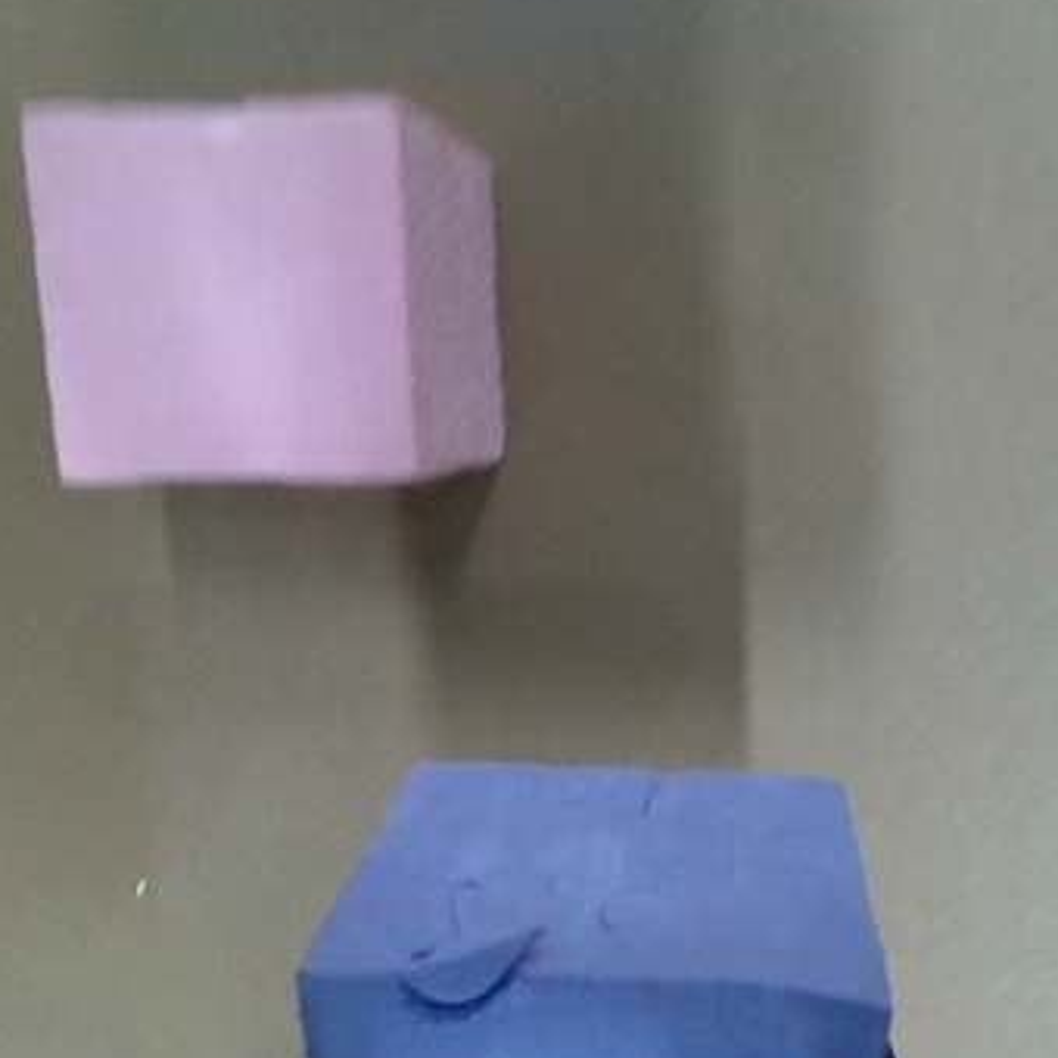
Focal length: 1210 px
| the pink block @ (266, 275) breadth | 7.7 cm |
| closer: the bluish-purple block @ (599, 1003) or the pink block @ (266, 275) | the bluish-purple block |
